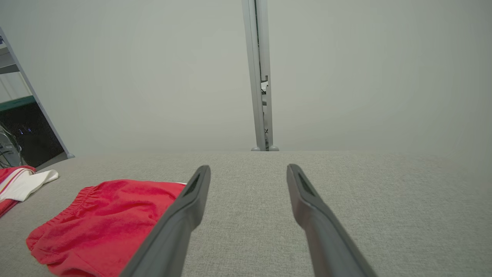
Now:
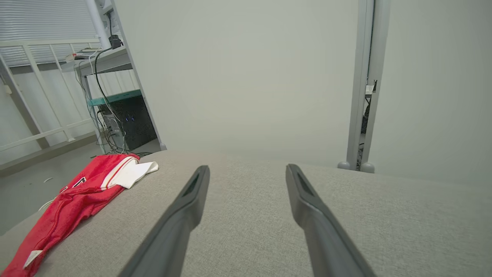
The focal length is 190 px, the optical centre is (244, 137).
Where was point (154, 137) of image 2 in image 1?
[62, 149]
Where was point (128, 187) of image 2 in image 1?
[22, 199]
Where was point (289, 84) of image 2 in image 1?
[199, 82]
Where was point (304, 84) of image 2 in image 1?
[212, 81]
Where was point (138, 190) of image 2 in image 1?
[35, 200]
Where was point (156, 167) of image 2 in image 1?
[55, 175]
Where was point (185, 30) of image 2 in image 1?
[83, 27]
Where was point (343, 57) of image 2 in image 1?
[240, 58]
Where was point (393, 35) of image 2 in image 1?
[275, 40]
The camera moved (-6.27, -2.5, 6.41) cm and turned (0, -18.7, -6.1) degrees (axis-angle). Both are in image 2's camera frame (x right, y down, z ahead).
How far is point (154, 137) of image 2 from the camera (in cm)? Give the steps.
In image 1: (62, 149)
Lens distortion: too large to triangulate
Depth by eye: about 204.4 cm
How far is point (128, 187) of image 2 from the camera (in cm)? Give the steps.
In image 1: (22, 199)
Lens distortion: too large to triangulate
Depth by eye: about 40.5 cm
